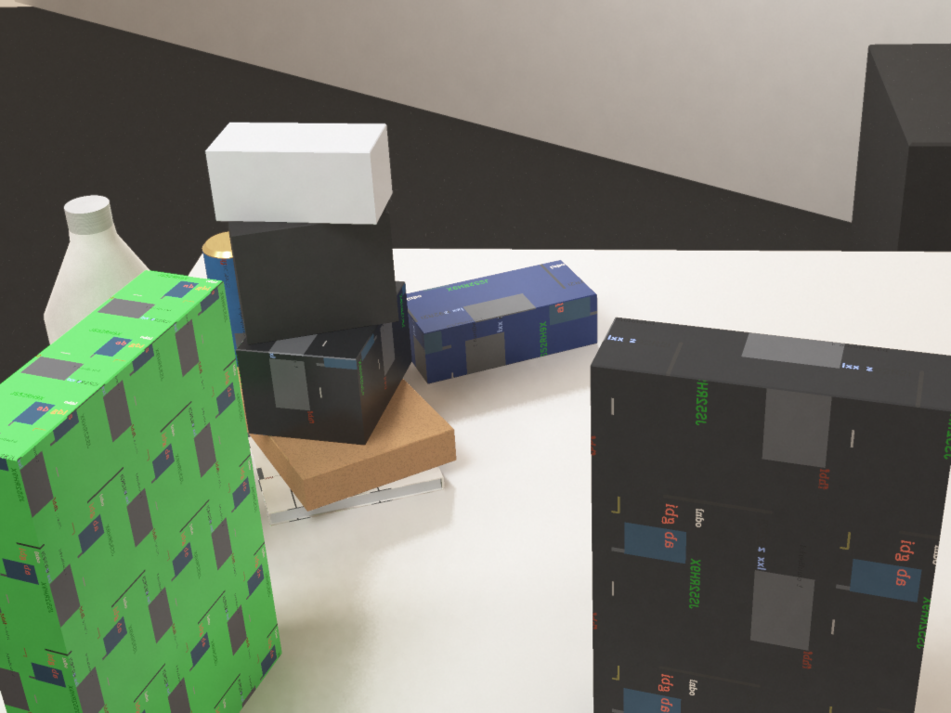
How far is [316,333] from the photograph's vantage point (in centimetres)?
114.9

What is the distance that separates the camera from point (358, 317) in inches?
45.34

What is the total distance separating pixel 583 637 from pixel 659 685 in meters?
0.138

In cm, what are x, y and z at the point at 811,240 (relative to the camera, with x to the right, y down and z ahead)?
(80.7, -27.8, 334.5)

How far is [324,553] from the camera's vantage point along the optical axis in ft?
3.623

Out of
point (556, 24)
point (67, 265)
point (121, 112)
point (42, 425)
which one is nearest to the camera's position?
point (42, 425)

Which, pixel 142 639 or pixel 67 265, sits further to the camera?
pixel 67 265

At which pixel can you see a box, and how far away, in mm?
(500, 320), 1318 mm

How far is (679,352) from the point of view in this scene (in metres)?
0.778

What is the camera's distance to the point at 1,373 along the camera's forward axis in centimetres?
298.1

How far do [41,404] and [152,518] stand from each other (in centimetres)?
11.4

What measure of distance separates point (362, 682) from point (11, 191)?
126.07 inches

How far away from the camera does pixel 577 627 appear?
101.5 centimetres

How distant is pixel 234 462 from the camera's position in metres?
0.899

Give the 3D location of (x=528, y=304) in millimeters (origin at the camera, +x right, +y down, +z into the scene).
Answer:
(51, -50, 1334)

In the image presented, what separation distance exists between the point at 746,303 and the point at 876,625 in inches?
26.37

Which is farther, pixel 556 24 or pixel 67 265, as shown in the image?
pixel 556 24

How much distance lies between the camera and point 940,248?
2.164 metres
